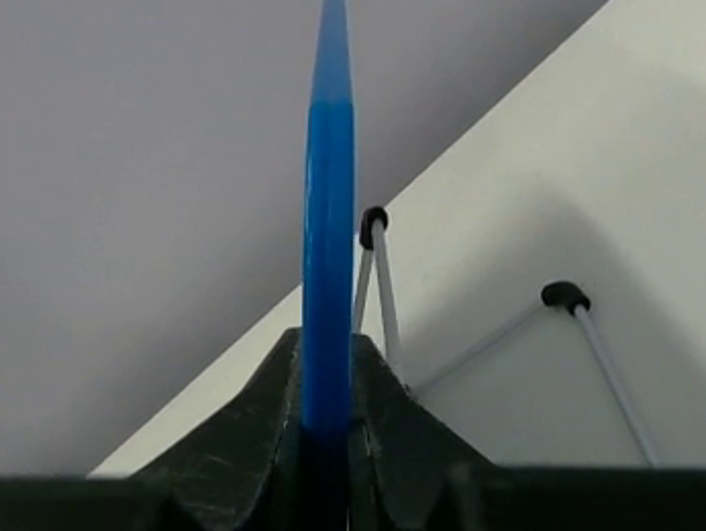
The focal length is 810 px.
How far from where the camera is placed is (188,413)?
0.58 m

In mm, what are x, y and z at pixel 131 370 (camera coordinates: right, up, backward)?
(-182, -86, -658)

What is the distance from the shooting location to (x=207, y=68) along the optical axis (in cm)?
54.7

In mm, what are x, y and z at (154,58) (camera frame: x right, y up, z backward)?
(-135, 141, -536)

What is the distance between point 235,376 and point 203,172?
5.90 inches

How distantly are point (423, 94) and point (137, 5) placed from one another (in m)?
0.21

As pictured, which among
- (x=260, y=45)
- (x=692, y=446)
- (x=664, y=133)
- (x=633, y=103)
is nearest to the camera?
(x=692, y=446)

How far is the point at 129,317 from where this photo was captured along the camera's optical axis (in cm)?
63.4

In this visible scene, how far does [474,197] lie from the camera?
1.604 feet

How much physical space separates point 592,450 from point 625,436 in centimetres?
1.4

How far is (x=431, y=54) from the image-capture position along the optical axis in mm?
573

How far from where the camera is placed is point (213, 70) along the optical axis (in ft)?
1.80

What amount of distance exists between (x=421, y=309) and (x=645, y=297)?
0.458 feet

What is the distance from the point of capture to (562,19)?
57.7cm

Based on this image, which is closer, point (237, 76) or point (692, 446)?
point (692, 446)

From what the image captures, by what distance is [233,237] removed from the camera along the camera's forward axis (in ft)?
2.02

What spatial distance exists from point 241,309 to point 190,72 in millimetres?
197

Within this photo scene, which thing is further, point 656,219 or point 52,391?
point 52,391

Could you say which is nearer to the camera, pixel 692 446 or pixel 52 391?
pixel 692 446

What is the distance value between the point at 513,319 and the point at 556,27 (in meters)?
0.28

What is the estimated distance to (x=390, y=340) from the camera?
452 mm

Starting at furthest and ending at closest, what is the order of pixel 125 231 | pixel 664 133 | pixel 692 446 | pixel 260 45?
pixel 125 231 → pixel 260 45 → pixel 664 133 → pixel 692 446

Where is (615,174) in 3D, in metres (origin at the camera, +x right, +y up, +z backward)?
(0.133, 0.046, -0.410)
